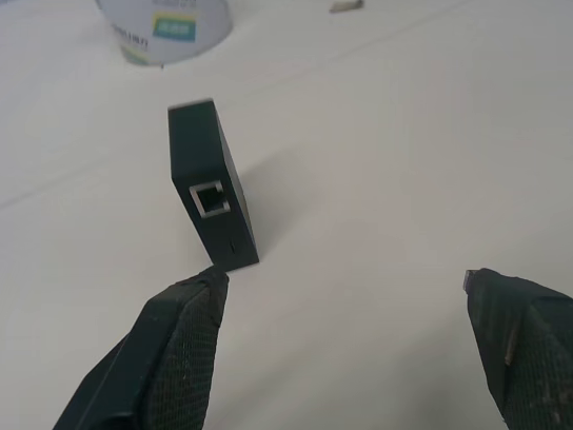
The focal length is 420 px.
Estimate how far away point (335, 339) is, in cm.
13.5
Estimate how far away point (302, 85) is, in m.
0.26
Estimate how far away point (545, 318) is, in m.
0.07
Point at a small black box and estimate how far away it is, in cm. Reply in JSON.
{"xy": [206, 181], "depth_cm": 14.3}
